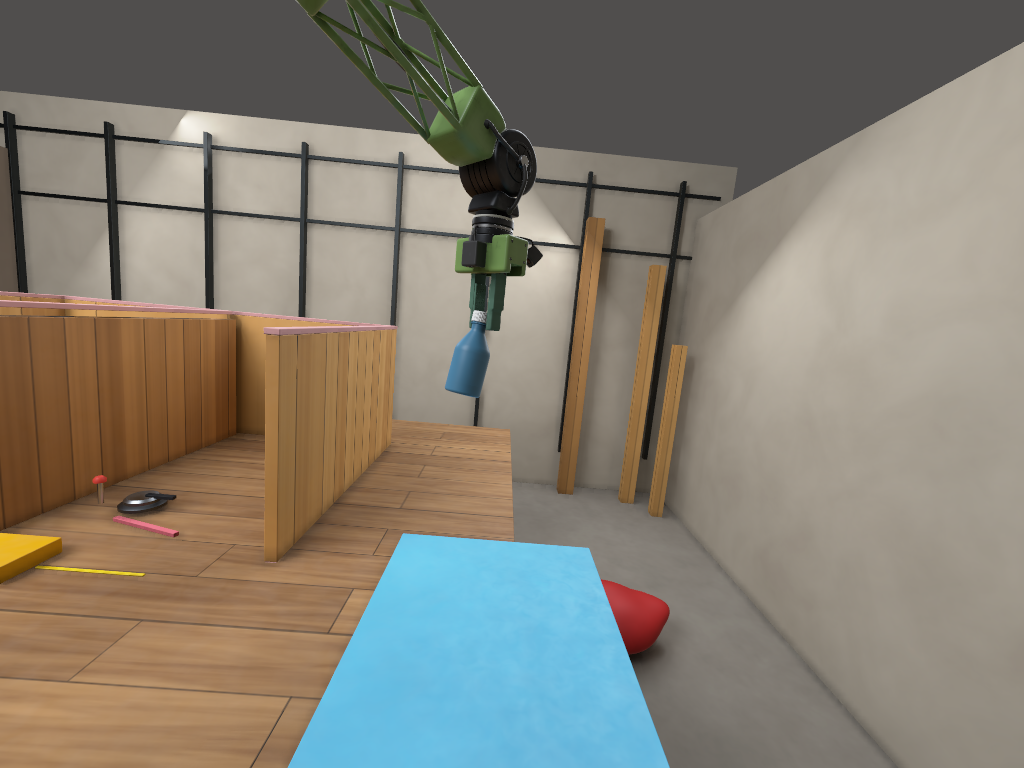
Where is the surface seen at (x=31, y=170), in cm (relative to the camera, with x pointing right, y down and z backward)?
(-352.8, -156.8, -304.8)

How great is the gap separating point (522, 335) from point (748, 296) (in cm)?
155.7

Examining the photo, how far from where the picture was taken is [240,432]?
1.84m

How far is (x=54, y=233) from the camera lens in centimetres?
311.3

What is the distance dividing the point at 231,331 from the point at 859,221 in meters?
2.60

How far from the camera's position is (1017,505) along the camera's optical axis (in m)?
1.09

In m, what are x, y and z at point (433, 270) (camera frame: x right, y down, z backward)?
(-0.603, -0.872, -3.189)

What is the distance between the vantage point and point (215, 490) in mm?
1278

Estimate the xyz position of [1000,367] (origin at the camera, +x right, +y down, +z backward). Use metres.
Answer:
(1.355, -0.046, -1.151)

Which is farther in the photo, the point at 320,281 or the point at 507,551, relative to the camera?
the point at 320,281

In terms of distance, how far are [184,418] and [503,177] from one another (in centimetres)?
156.5

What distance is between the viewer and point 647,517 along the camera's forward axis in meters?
3.00

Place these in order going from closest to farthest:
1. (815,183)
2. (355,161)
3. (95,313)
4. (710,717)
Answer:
(710,717) → (95,313) → (815,183) → (355,161)

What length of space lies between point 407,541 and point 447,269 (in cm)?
249.3

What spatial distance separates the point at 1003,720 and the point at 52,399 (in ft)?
8.49

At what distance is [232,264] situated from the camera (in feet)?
10.38

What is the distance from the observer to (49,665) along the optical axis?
2.115ft

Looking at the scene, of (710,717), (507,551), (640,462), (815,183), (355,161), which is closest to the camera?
(507,551)

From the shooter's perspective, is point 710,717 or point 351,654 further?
point 710,717

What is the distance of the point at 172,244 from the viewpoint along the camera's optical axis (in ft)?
10.29

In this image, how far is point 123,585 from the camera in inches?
32.79

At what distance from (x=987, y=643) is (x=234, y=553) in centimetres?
196.8

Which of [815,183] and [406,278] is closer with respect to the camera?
[815,183]
